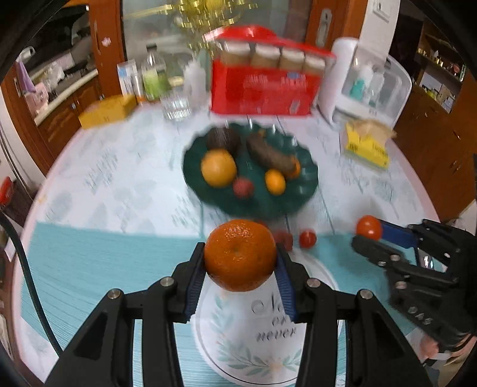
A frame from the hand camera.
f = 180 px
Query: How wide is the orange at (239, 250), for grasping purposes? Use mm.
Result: 41
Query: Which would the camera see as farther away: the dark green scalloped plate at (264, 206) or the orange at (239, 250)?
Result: dark green scalloped plate
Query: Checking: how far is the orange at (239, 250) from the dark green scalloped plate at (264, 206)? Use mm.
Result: 184
